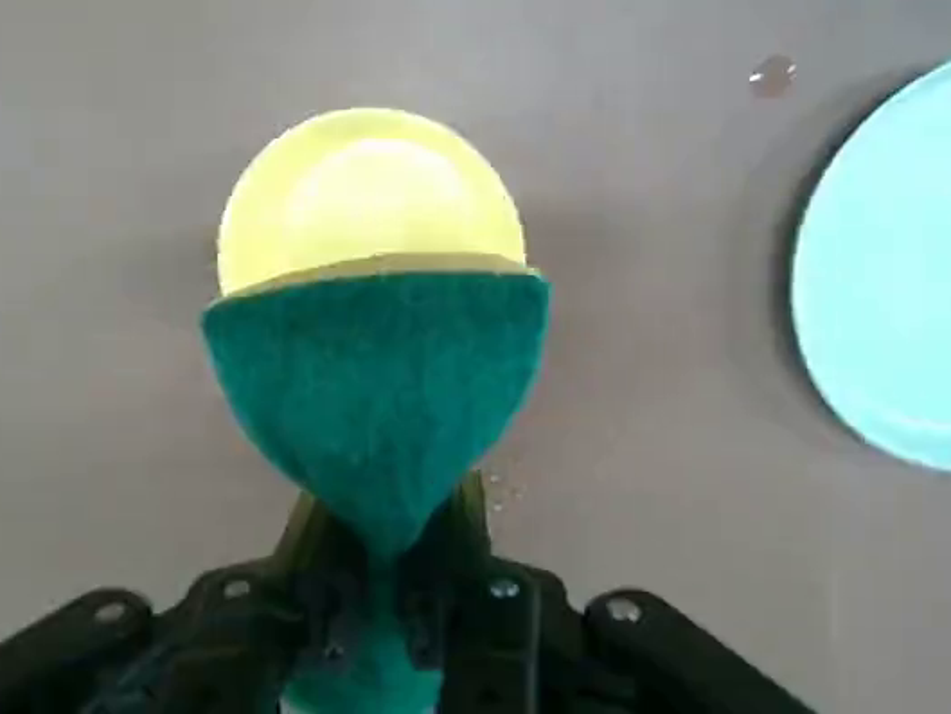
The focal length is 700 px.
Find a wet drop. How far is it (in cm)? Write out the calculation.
Pixel: (773, 76)
Endpoints: (755, 95), (790, 59)
Span in pixels = sqrt((790 - 755)^2 + (95 - 59)^2) = 50 px
True span ≈ 2.1 cm
Distance = focal length * true span / span in pixels = 700 * 2.1 / 50 = 29.4 cm
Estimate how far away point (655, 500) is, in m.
0.335
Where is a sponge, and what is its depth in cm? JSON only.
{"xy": [378, 373], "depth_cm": 12.1}
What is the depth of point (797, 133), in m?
0.300
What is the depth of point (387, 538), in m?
0.123
